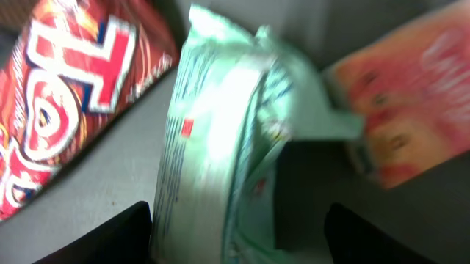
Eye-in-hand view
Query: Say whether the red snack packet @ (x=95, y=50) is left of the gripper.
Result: yes
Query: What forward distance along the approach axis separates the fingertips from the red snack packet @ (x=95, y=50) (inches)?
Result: 0.6
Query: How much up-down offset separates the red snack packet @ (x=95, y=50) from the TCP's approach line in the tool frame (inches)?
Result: up 2.4
